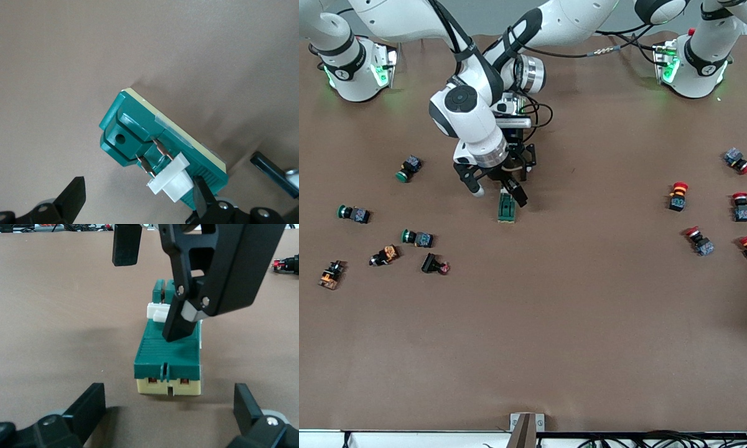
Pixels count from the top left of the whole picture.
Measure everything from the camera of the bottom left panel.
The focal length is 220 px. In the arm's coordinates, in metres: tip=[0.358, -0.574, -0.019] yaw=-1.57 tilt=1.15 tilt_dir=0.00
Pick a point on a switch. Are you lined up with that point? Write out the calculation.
Switch: at (170, 352)
Where the gripper would land, going straight down: (169, 396)
Gap right in the picture ≈ 0.002 m
Gap up in the picture ≈ 0.006 m
Picture right, in the arm's axes = (cos(yaw), sin(yaw)) = (cos(-1.57), sin(-1.57)) = (0.001, -1.000)
Picture up, in the arm's axes = (-sin(yaw), cos(yaw)) = (1.000, 0.001)
Move = gap right × picture right + gap up × picture up = 0.002 × (0.001, -1.000) + 0.006 × (1.000, 0.001) = (0.006, -0.002) m
Target = tip + move = (0.358, -0.574) + (0.006, -0.002) = (0.364, -0.576) m
Length of the move = √(0.006² + (-0.002)²) = 0.006 m
Lined up (within 0.02 m)? 0.006 < 0.02, so yes
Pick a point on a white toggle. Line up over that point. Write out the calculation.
White toggle: at (157, 310)
Where the gripper would land, going straight down: (169, 396)
Gap right in the picture ≈ -0.009 m
Gap up in the picture ≈ 0.039 m
Picture right, in the arm's axes = (cos(yaw), sin(yaw)) = (cos(-1.57), sin(-1.57)) = (0.001, -1.000)
Picture up, in the arm's axes = (-sin(yaw), cos(yaw)) = (1.000, 0.001)
Move = gap right × picture right + gap up × picture up = -0.009 × (0.001, -1.000) + 0.039 × (1.000, 0.001) = (0.039, 0.009) m
Target = tip + move = (0.358, -0.574) + (0.039, 0.009) = (0.397, -0.565) m
Length of the move = √(0.039² + 0.009²) = 0.040 m
Lined up before moving (within 0.02 m)? 0.040 ≥ 0.02, so no
